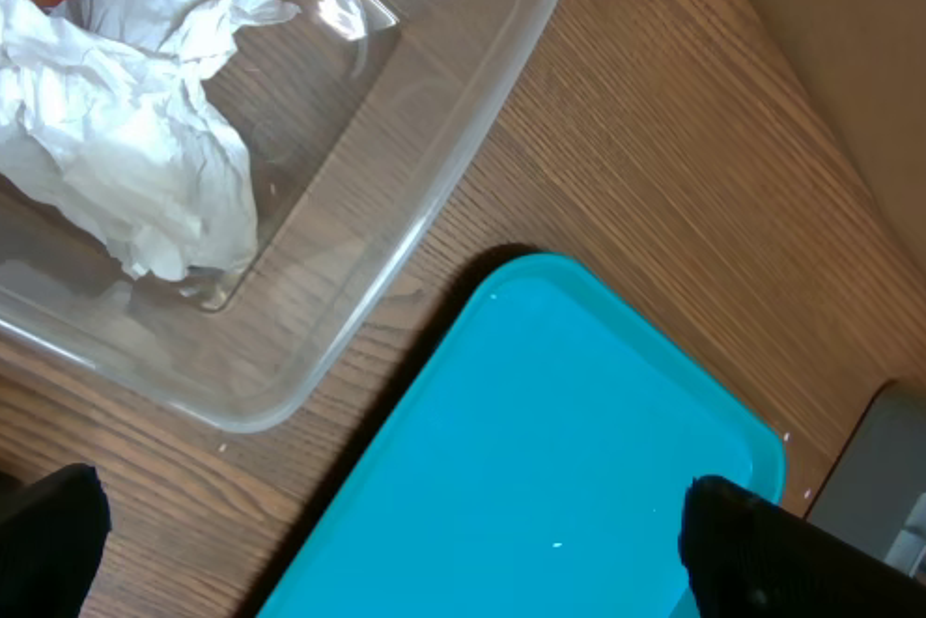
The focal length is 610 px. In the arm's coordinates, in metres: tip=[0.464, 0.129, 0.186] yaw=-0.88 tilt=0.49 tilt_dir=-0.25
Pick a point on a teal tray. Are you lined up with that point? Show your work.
Teal tray: at (503, 514)
Going straight down, the gripper lands at: (223, 289)
Error right in the picture: about 0.150 m
Error up in the picture: about -0.140 m
Picture right, in the arm's axes = (cos(yaw), sin(yaw)) = (cos(-0.88), sin(-0.88)) = (0.637, -0.771)
Picture up, in the arm's axes = (-sin(yaw), cos(yaw)) = (0.771, 0.637)
Move = error right * picture right + error up * picture up = 0.150 * (0.637, -0.771) + (-0.140) * (0.771, 0.637) = (-0.012, -0.205) m
Goal = tip + move = (0.464, 0.129) + (-0.012, -0.205) = (0.452, -0.076) m
Distance to move = sqrt((-0.012)^2 + (-0.205)^2) = 0.205 m
Lined up (within 0.02 m)? 0.205 >= 0.02, so no
